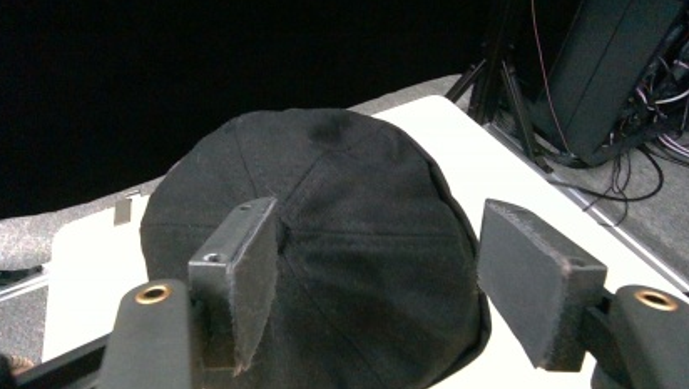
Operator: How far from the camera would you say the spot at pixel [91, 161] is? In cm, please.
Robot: 105.3 centimeters.
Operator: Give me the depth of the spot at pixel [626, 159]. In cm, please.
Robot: 140.9 centimeters.
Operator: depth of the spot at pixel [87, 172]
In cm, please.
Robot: 107.2 centimeters.
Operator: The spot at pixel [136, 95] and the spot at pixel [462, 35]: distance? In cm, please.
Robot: 110.2 centimeters.
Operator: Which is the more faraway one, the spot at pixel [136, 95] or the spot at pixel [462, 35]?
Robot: The spot at pixel [462, 35].
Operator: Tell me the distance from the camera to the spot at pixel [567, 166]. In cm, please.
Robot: 139.7 centimeters.
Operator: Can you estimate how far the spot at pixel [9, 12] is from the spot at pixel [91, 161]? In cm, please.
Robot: 40.9 centimeters.
